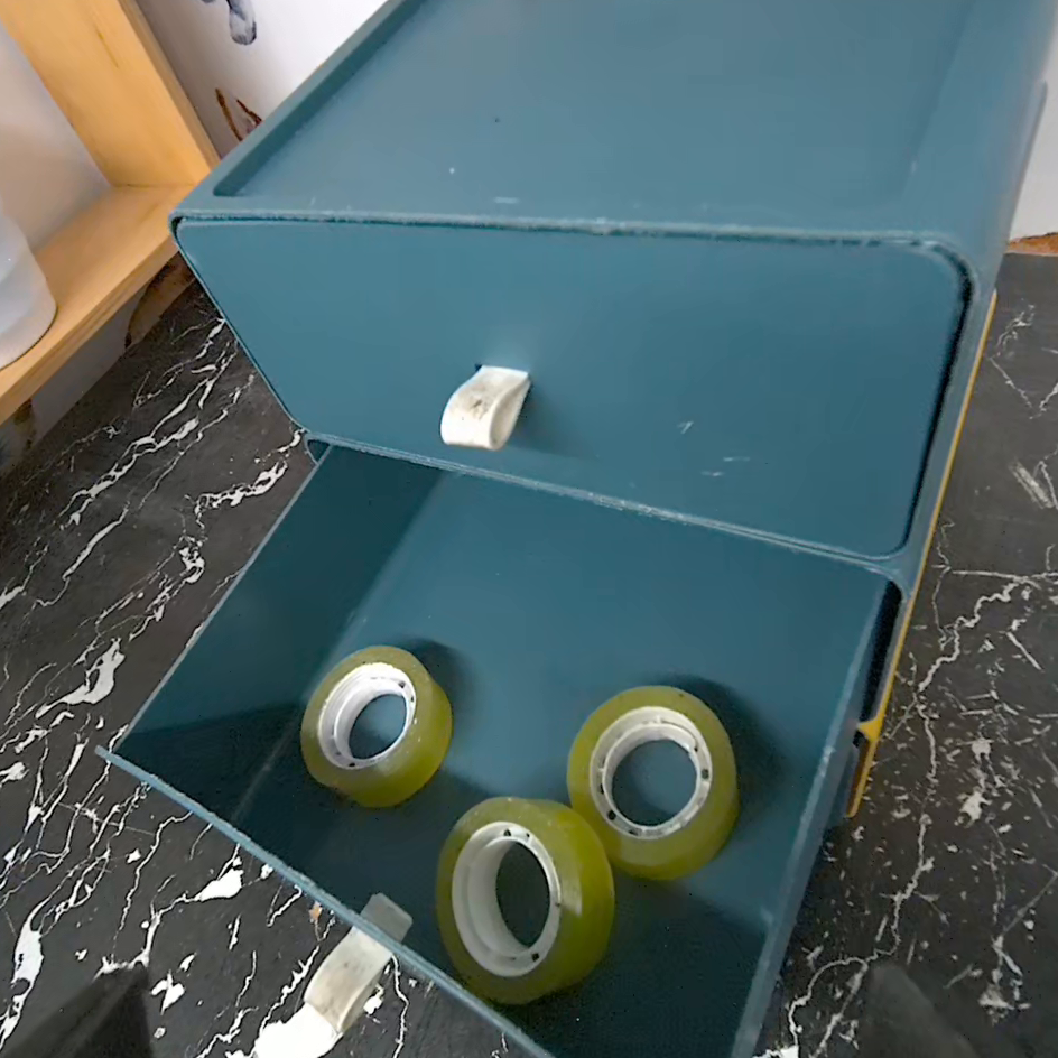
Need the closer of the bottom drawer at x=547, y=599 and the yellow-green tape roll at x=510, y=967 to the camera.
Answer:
the yellow-green tape roll
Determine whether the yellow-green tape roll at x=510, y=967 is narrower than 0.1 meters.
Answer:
yes
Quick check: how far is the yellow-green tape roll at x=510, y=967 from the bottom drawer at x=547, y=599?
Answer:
11.7 centimeters
